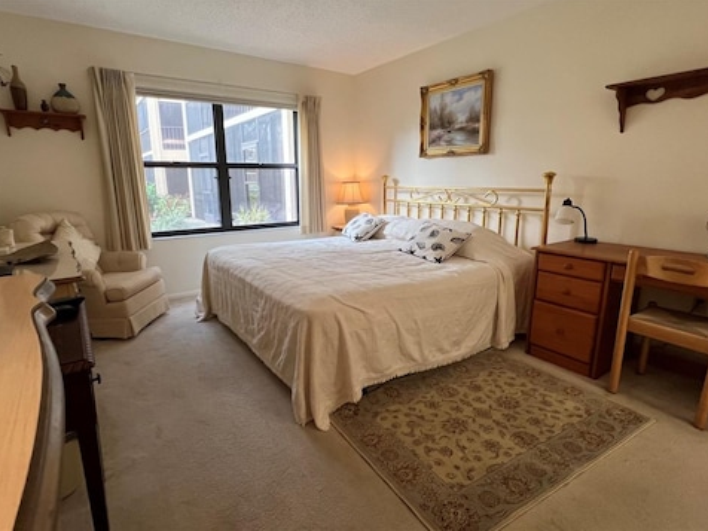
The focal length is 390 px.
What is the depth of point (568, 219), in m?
2.69
